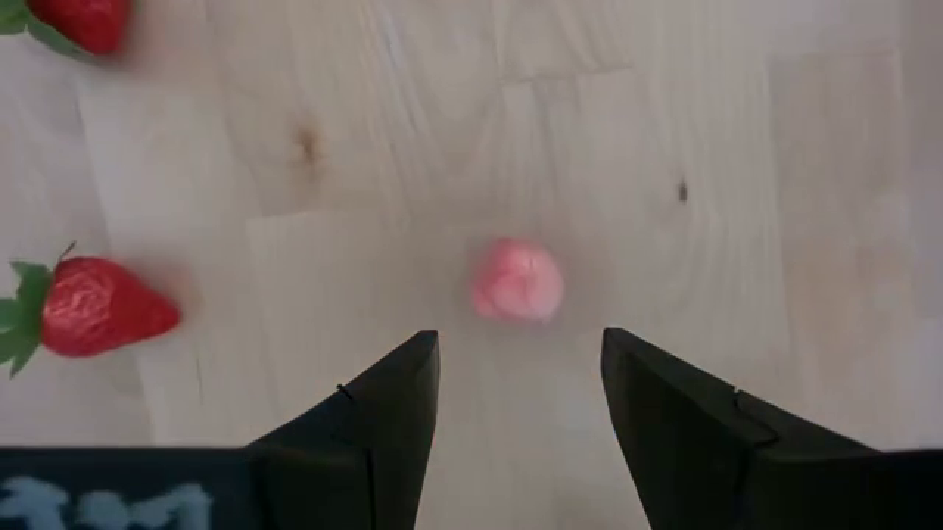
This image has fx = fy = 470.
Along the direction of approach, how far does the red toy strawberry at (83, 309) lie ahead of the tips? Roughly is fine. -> Approximately 0.03 m.
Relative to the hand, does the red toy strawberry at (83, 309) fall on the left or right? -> Left.
